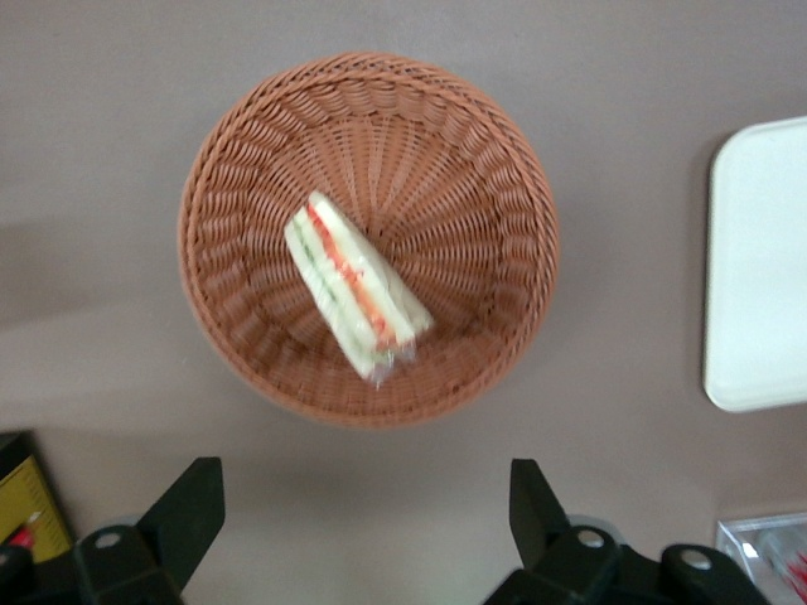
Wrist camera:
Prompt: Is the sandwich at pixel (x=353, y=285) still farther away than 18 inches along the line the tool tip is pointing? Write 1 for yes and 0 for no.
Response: 0

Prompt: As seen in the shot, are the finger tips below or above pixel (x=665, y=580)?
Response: Above.

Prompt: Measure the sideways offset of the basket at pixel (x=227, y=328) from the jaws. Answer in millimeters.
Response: 134 millimeters left.

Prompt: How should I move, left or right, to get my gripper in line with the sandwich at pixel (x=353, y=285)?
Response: Left.

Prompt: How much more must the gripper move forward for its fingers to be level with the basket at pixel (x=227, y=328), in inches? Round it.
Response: Roughly 9 inches.

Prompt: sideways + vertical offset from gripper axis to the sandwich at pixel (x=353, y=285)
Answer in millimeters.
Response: 24 millimeters left, then 38 millimeters up.

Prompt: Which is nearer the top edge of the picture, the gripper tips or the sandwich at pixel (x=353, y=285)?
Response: The sandwich at pixel (x=353, y=285).

